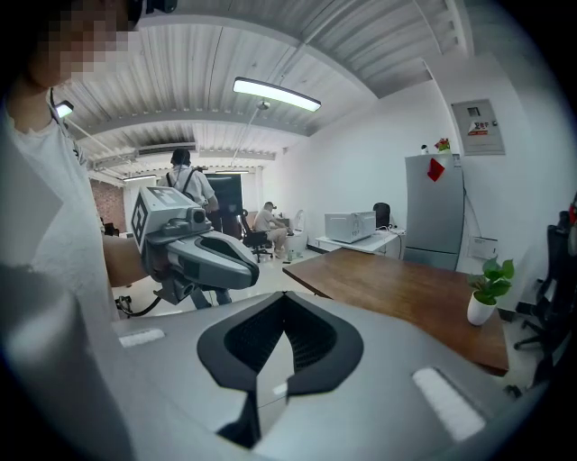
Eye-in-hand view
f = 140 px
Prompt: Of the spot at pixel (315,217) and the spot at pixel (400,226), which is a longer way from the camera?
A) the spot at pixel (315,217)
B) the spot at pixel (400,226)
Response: A) the spot at pixel (315,217)

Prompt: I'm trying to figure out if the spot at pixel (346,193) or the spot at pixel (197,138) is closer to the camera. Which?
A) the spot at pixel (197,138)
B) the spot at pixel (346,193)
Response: B) the spot at pixel (346,193)

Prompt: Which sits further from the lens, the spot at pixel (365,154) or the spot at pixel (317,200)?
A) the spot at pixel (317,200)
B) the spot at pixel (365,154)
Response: A) the spot at pixel (317,200)

